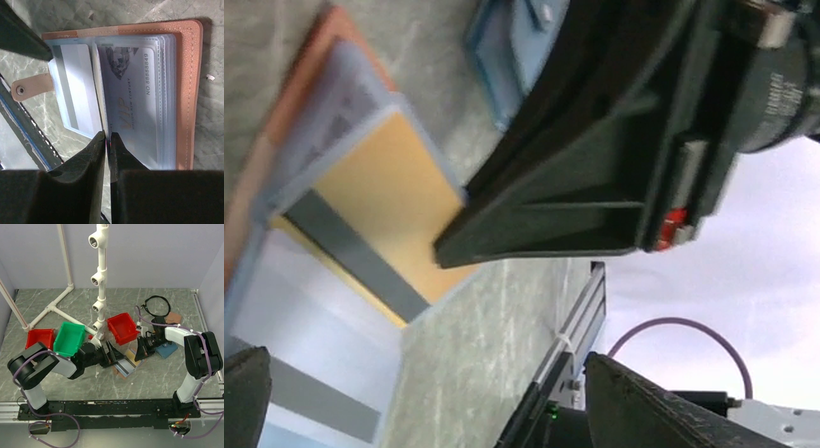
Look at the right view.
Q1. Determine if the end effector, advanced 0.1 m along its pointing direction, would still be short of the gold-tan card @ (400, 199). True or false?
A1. false

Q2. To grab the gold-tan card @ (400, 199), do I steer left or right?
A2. left

